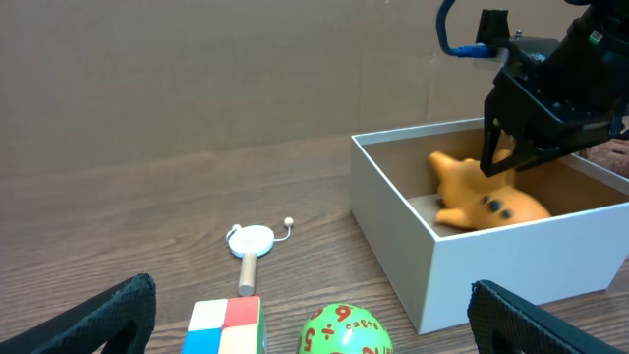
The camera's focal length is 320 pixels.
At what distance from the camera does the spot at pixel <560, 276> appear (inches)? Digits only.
10.3
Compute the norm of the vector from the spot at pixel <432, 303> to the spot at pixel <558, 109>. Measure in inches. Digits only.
6.6
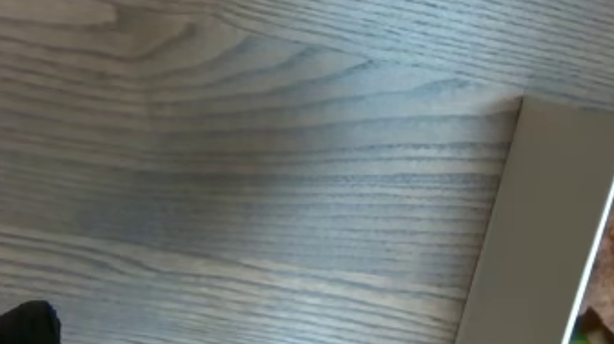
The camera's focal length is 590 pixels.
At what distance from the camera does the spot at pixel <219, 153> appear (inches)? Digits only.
12.6
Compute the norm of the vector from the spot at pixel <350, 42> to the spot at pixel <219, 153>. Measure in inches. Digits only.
3.6
